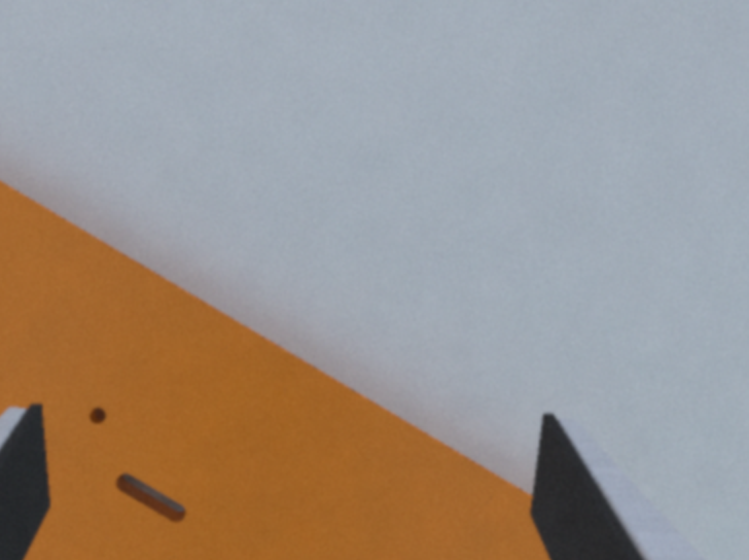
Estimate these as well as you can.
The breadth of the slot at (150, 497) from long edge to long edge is 0.005m.
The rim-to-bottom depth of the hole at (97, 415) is 0.006m.
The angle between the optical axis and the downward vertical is 10°.
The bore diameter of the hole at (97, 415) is 0.004m.
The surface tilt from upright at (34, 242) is 90°.
